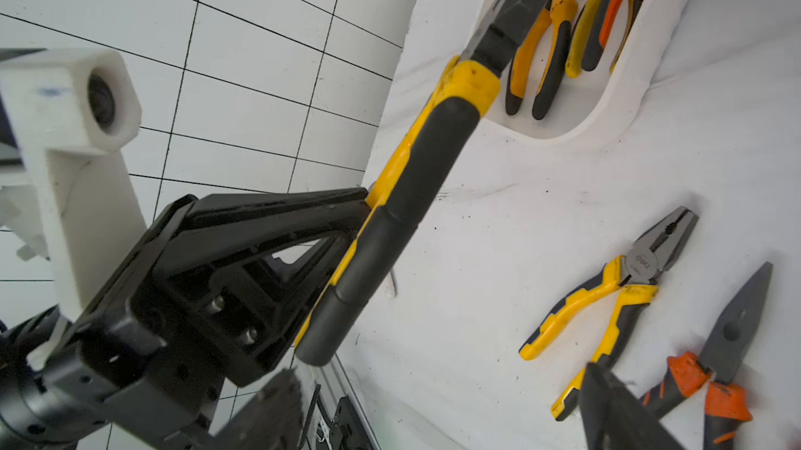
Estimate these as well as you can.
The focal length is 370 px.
<question>If you want to line up with the yellow-and-black pliers at (629,276), is it a left or a right move?</question>
<answer>Right.</answer>
<question>By how much should the gripper move forward to bring its tips level with the yellow-and-black pliers at (629,276)?</question>
<answer>0.144 meters.</answer>
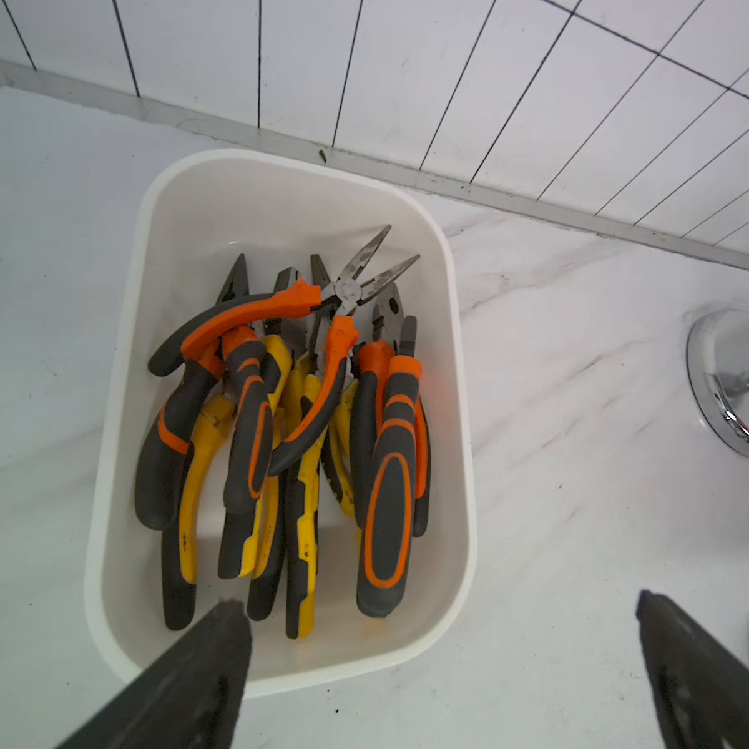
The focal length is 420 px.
<question>If you want to line up with the orange-and-black handle at (168,440), is it a left or a right move?</question>
<answer>Left.</answer>
<question>By how much should the gripper move forward to bring its tips level with the orange-and-black handle at (168,440)?</question>
<answer>0.101 meters.</answer>
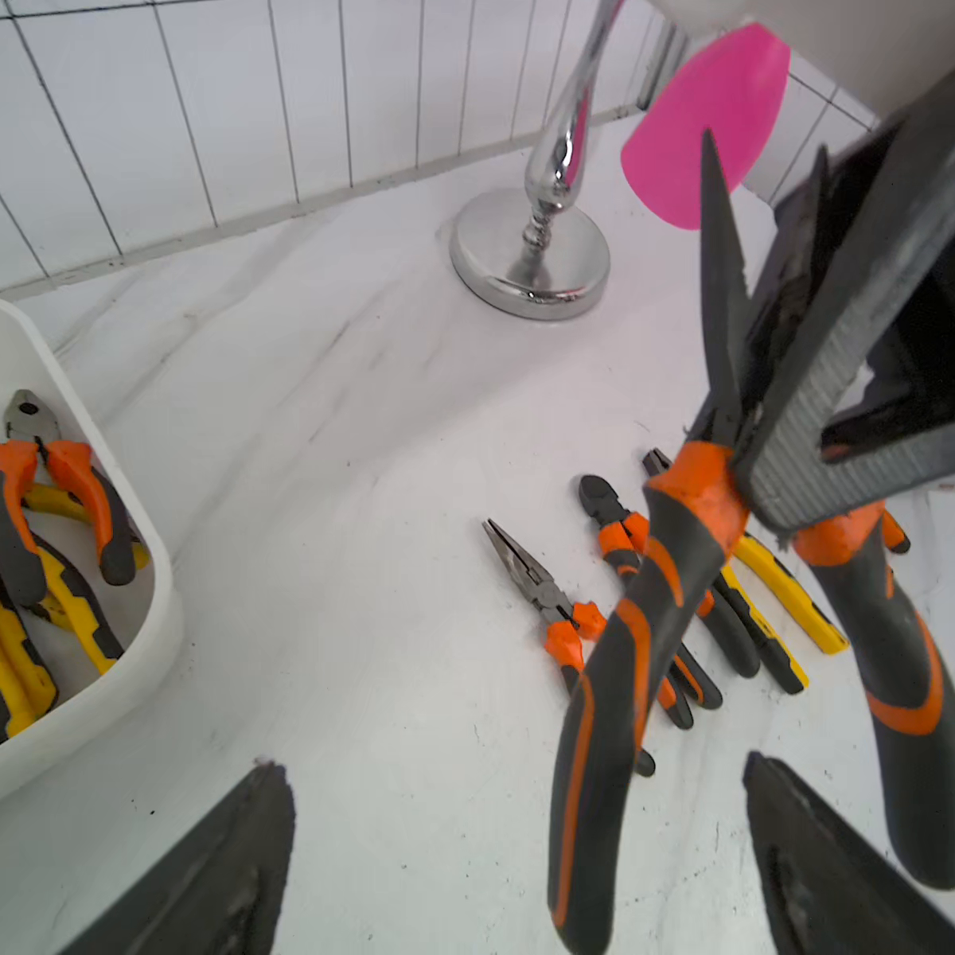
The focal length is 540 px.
<question>If you want to line up with the pliers at (34,442), is it a left or a right move?</question>
<answer>Left.</answer>
<question>By how much should the gripper move forward to bring its tips level with the pliers at (34,442)?</question>
<answer>0.210 meters.</answer>
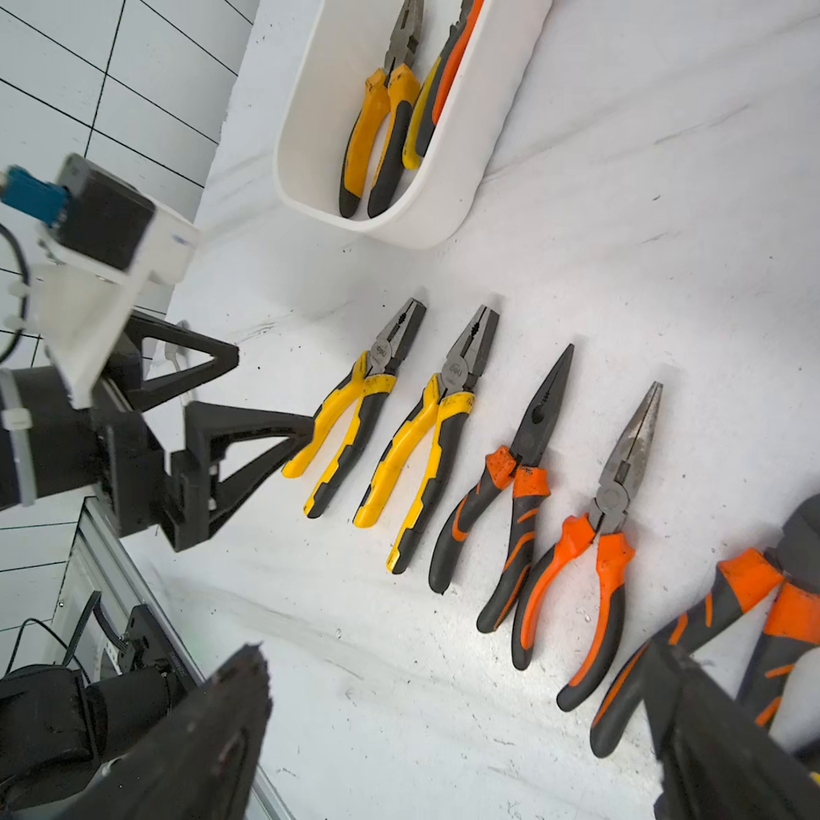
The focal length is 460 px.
<question>If you want to line up with the yellow-and-black pliers at (370,383), is it a left or a right move?</question>
<answer>Left.</answer>
<question>By how much should the gripper move forward to bring its tips level with the yellow-and-black pliers at (370,383)?</question>
<answer>0.246 meters.</answer>
